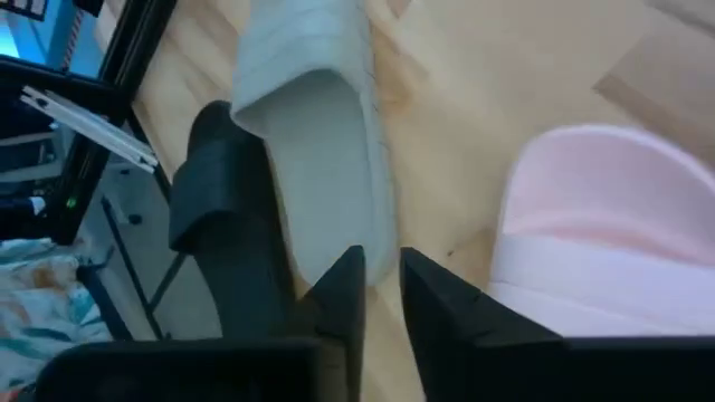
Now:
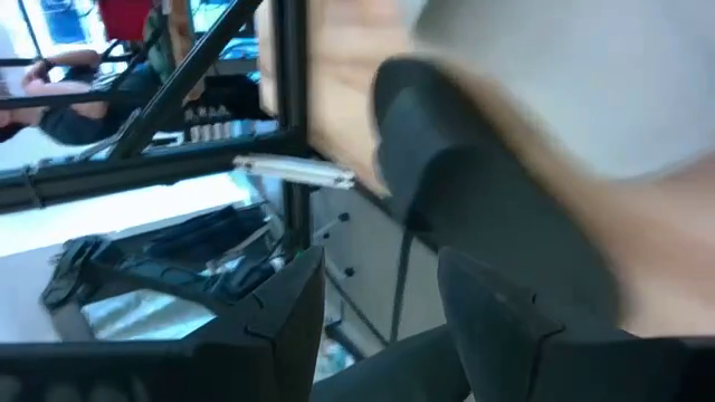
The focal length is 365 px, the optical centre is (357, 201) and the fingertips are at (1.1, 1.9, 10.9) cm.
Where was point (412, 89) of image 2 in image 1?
[224, 143]
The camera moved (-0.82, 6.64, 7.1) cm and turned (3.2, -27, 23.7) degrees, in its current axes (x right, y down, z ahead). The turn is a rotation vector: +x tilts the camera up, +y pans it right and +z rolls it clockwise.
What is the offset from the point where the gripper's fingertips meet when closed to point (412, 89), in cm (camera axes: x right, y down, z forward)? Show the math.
Same point in image 1: (224, 143)
Lens distortion: small
Without the rotation = (224, 143) rotated by (-3.2, 27, -23.7) degrees = (390, 187)
Parallax in y = 187 - 89 = 98 px
Pixels from centre = 187 - 201 = -14 px
Depth = (focal length * move down - pixels from centre * move ahead) / parallax = (365 * 6.64 - (-14) * 7.1) / 98 = (2423.6 - (-99.4)) / 98 = 2523 / 98 = 25.7 cm
Right of the camera = (x - centre x) * depth / focal length = (412 - 357) * 25.7 / 365 = 3.9 cm
Down from the camera = (y - centre y) * depth / focal length = (89 - 201) * 25.7 / 365 = -7.9 cm
From the fingertips = (right, down, depth) - fingertips = (3.9, -7.9, 25.7) - (1.1, 1.9, 10.9) = (2.8, -9.8, 14.8) cm
Between the fingers? no
